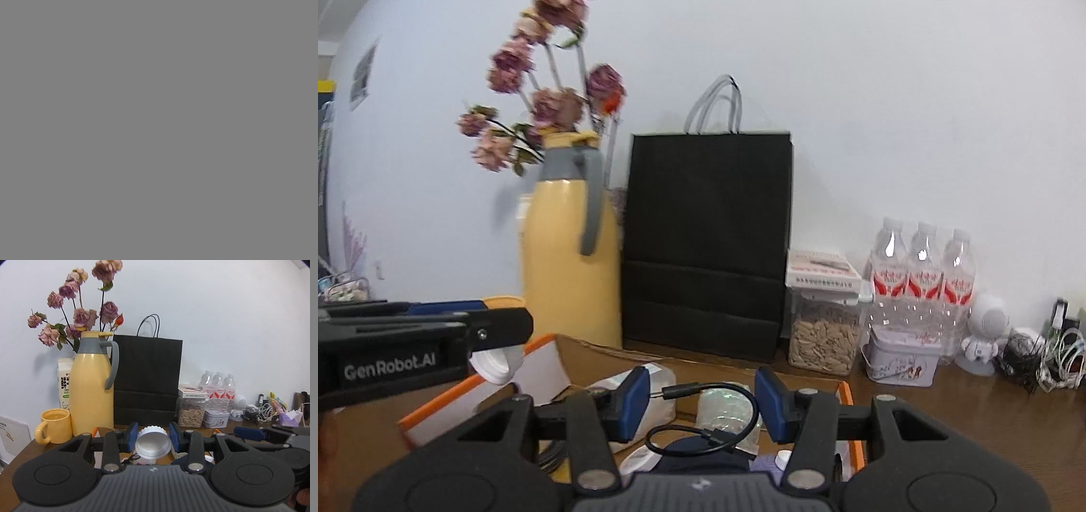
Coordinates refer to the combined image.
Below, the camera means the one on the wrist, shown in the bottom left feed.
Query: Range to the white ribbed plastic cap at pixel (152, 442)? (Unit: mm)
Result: Approx. 146 millimeters.
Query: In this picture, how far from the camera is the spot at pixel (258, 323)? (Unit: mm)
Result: Approx. 610 millimeters.
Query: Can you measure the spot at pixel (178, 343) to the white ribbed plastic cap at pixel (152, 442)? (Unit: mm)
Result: Approx. 413 millimeters.
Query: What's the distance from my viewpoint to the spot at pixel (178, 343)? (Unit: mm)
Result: Approx. 485 millimeters.
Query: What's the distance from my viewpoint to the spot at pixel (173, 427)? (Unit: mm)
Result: Approx. 127 millimeters.
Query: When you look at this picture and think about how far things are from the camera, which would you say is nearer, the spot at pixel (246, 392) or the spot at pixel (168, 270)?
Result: The spot at pixel (168, 270).
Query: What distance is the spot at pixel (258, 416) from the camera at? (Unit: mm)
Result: Approx. 634 millimeters.
